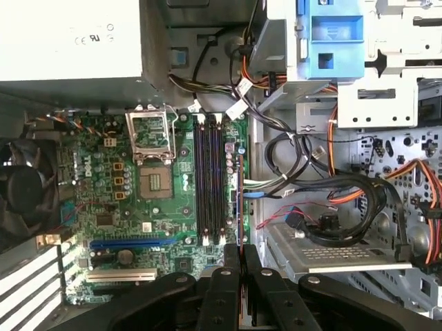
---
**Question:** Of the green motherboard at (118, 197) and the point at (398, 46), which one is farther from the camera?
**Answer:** green motherboard at (118, 197)

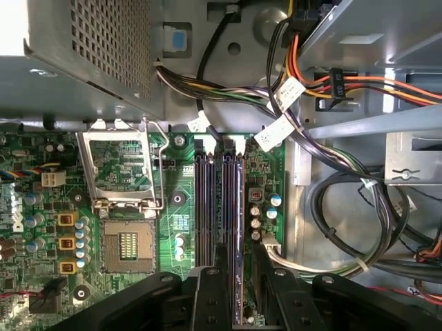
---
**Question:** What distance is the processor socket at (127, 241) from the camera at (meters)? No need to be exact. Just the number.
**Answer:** 0.21

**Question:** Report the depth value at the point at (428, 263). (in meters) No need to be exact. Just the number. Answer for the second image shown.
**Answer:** 0.21

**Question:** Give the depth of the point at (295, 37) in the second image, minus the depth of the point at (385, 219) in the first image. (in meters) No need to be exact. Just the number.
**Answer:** -0.16

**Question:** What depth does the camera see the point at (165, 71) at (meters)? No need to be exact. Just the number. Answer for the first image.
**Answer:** 0.30

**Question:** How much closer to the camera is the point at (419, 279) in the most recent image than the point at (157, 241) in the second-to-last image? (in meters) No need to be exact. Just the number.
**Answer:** 0.17

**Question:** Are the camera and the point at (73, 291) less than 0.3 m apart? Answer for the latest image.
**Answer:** Yes.

